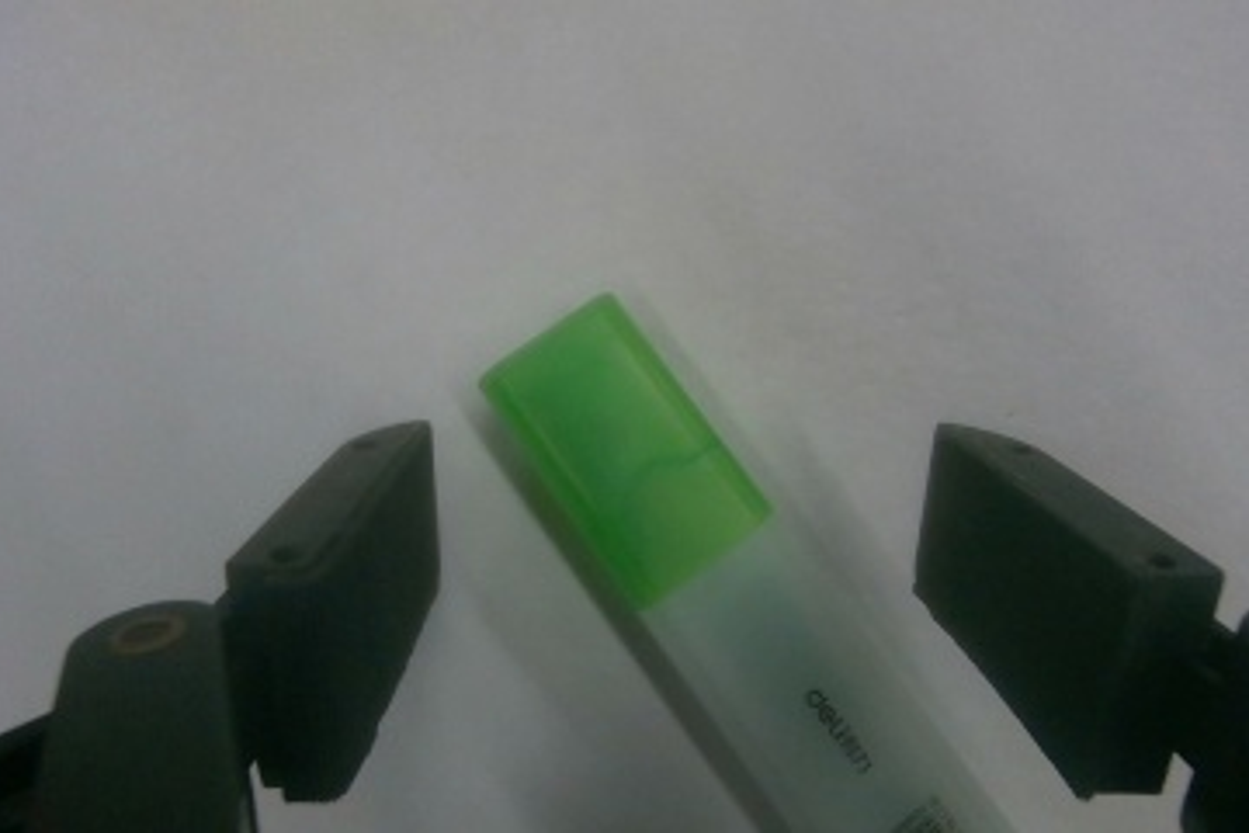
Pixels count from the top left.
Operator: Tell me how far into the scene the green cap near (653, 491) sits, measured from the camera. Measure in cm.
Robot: 10.4
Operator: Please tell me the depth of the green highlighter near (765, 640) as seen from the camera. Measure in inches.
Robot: 4.0
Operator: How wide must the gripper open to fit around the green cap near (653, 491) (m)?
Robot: 0.024
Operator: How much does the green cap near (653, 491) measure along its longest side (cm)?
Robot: 3.9
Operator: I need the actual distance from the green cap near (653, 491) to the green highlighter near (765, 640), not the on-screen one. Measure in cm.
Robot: 2.5
